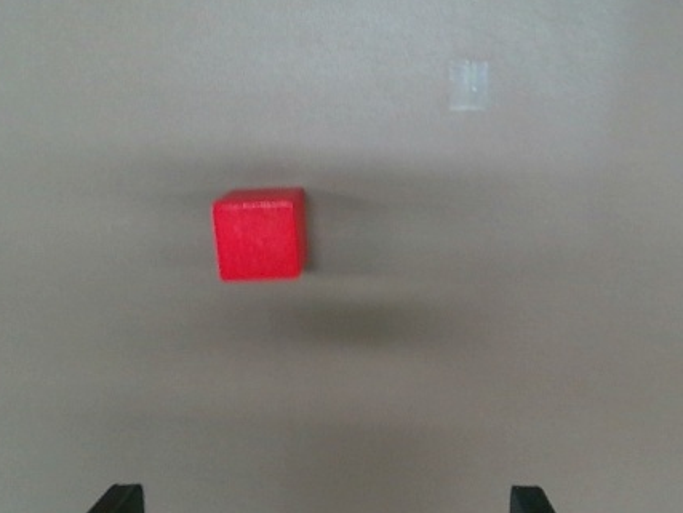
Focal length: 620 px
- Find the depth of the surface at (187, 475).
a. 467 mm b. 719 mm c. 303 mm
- a
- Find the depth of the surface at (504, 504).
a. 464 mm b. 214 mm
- a
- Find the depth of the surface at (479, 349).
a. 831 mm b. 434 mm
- b
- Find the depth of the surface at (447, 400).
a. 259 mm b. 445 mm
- b
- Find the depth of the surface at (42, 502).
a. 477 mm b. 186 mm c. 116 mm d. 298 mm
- a
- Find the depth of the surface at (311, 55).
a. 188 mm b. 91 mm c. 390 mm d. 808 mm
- c
